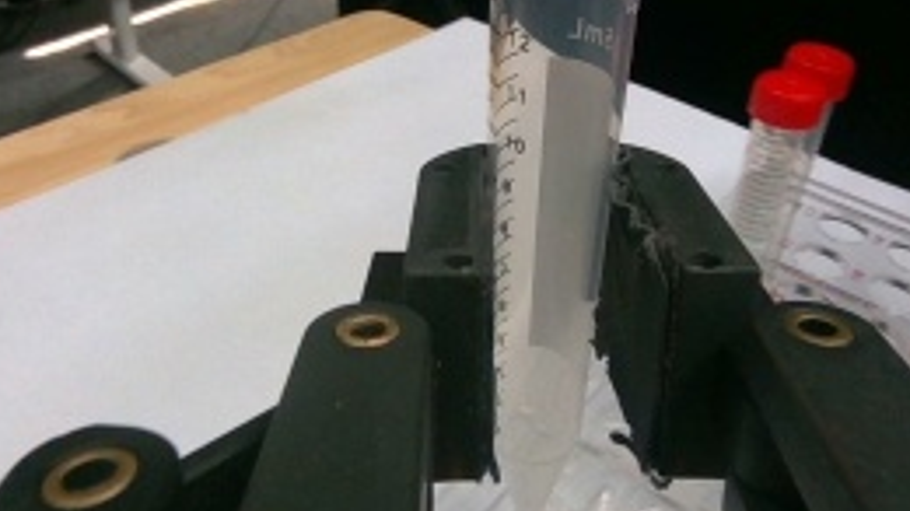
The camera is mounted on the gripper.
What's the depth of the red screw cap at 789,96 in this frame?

The range from the camera to the red screw cap at 789,96 is 8.8 in.

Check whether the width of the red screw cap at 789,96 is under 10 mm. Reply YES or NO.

NO

